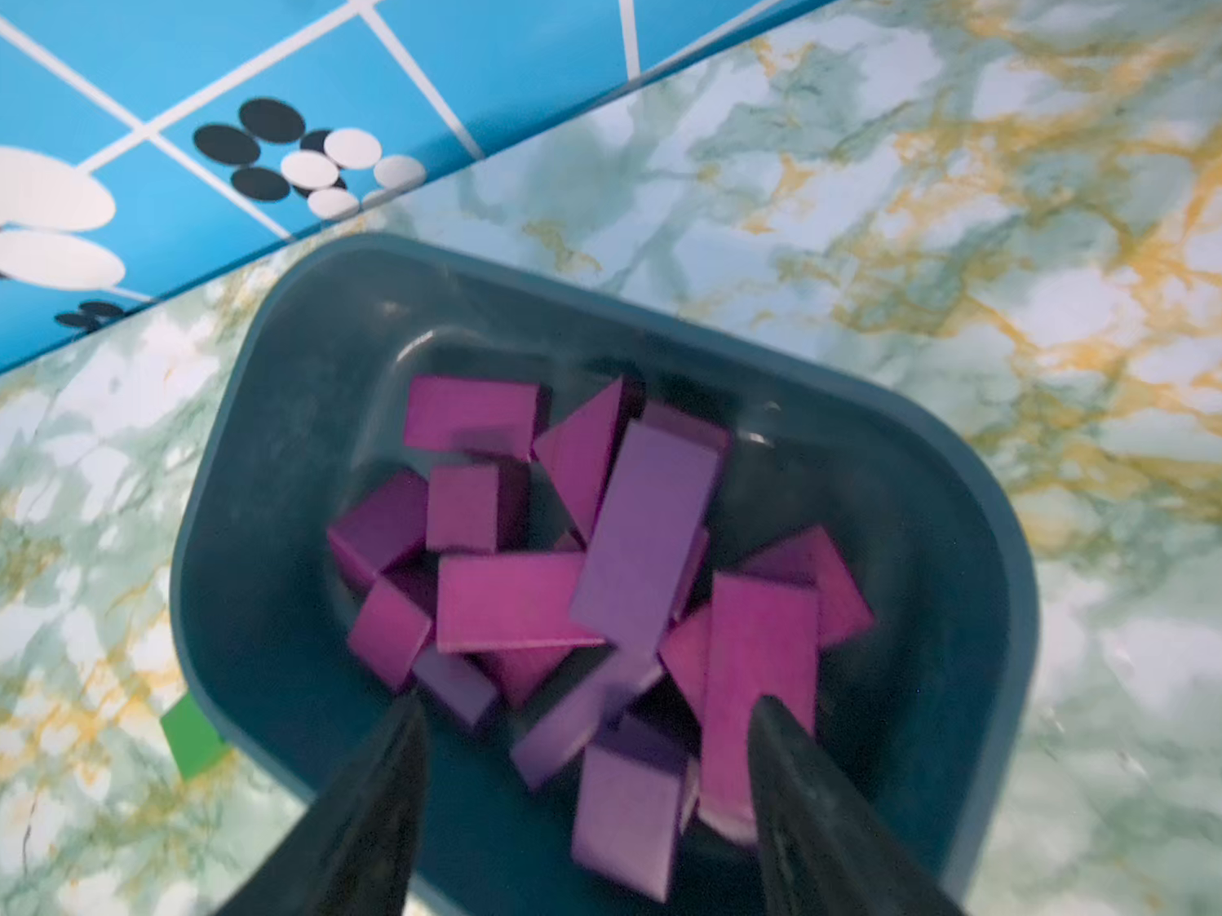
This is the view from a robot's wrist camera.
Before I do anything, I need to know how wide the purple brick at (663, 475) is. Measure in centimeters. around 2.8 cm
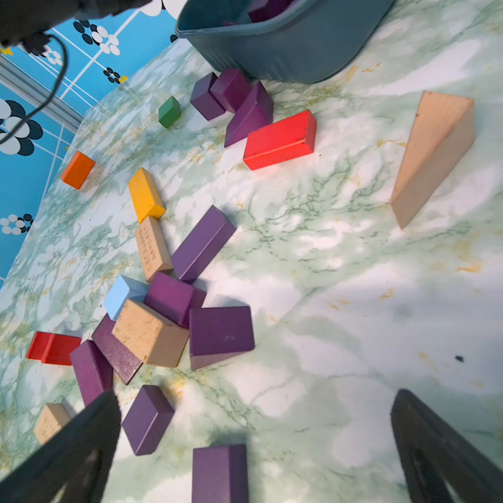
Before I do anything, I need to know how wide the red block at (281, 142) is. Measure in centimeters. around 3.2 cm
